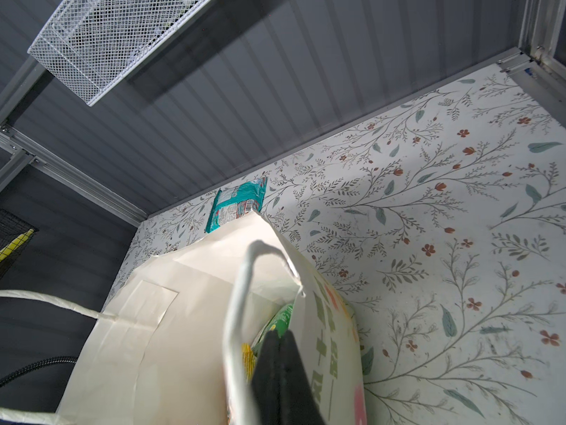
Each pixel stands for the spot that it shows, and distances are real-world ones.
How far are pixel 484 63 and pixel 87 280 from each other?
1172mm

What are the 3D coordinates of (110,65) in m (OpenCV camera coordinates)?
(-0.295, -0.235, 0.395)

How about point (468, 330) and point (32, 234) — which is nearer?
point (468, 330)

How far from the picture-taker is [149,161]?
2.423ft

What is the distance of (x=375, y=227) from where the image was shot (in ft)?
1.340

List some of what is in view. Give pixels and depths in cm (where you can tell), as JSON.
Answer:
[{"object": "white mesh basket", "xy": [107, 44]}, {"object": "teal packet", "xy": [237, 205], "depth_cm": 59.2}, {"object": "paper bag", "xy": [173, 331], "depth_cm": 27.7}]

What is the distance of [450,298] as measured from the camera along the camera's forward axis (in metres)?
0.308

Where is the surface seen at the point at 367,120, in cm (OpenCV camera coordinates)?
(19.8, -20.3, 55.5)

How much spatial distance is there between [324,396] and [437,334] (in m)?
0.226

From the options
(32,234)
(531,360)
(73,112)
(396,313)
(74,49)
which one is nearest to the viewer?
(531,360)

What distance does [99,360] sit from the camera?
24.4cm

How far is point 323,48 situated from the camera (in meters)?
0.481

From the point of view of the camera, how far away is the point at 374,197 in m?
0.439

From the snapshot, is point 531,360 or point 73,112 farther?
point 73,112

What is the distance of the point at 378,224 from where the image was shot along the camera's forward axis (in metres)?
0.408

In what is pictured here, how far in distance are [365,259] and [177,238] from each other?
0.560m

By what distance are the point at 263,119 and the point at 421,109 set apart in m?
0.359

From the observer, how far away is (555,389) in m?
0.233
